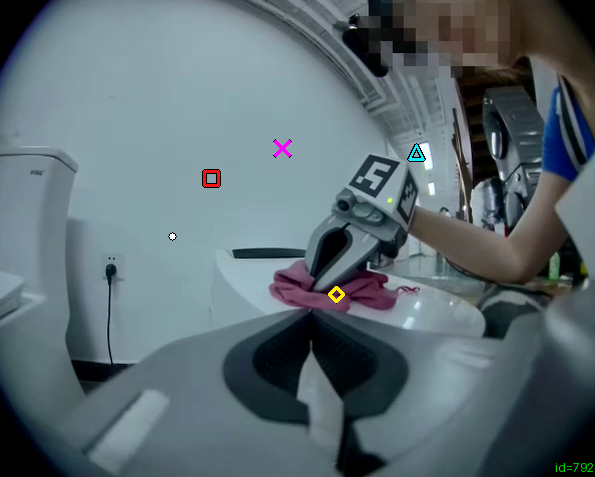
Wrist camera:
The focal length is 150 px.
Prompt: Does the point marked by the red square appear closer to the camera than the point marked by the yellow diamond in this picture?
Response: no

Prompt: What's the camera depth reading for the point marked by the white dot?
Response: 18.0 inches

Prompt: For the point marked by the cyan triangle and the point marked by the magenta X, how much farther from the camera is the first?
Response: 74.7 inches

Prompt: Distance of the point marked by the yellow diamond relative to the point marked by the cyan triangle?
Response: 169.0 inches

